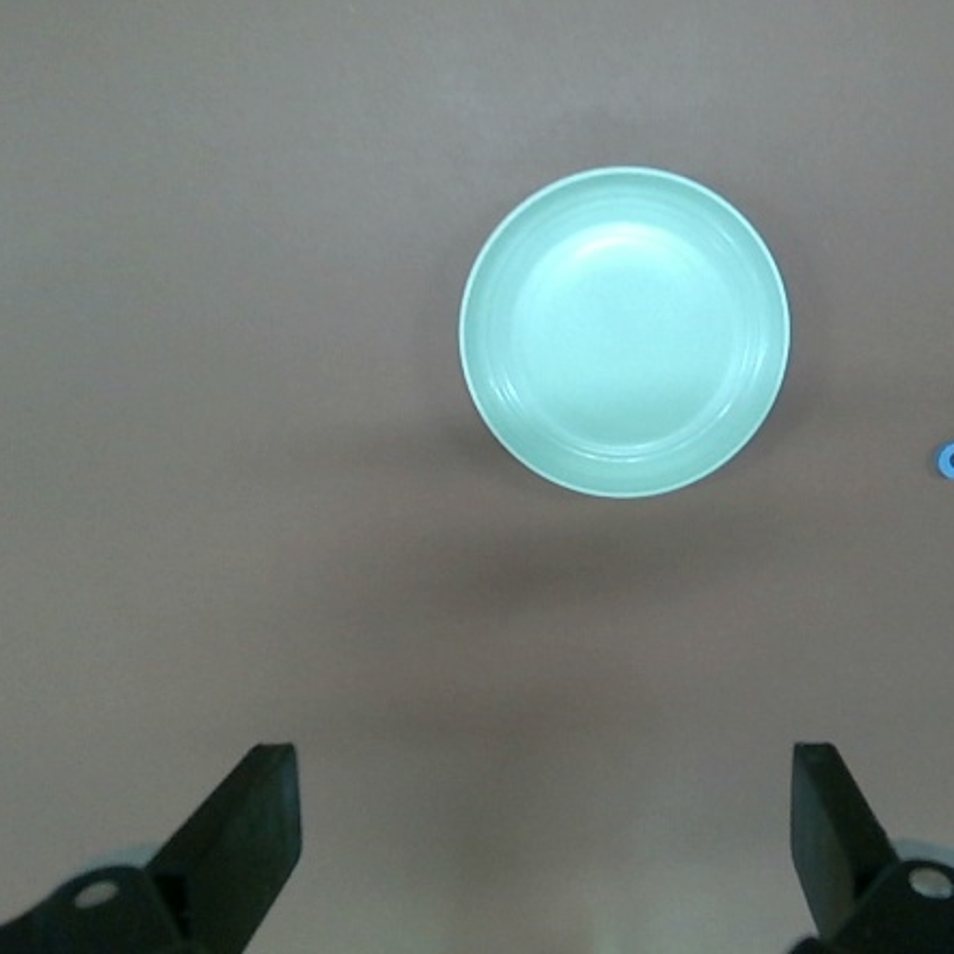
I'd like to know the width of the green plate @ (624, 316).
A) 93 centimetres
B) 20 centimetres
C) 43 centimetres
B)

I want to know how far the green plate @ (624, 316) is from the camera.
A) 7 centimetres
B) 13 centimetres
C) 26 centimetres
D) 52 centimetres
D)

